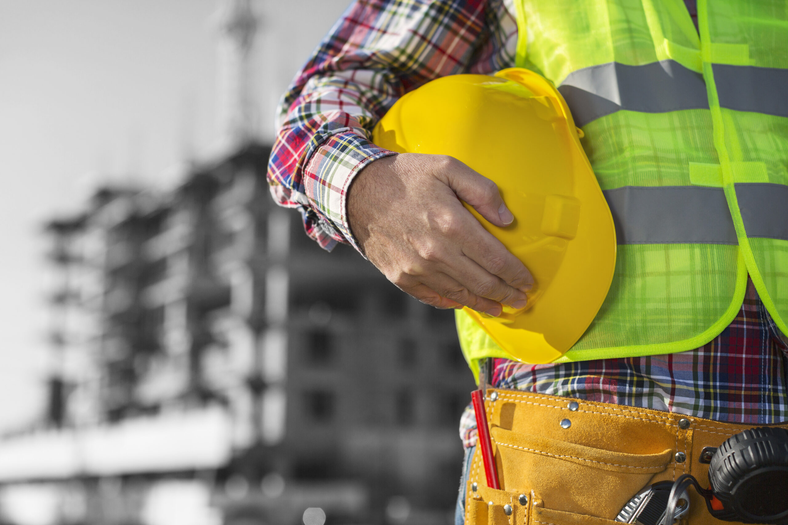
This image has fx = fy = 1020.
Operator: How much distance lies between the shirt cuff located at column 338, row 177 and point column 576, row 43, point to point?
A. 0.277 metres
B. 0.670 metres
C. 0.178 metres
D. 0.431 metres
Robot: A. 0.277 metres
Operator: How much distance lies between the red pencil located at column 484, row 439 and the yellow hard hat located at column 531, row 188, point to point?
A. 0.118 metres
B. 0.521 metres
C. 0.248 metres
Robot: C. 0.248 metres
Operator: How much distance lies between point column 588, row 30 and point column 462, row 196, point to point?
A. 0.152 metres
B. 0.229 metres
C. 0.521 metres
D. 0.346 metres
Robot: B. 0.229 metres
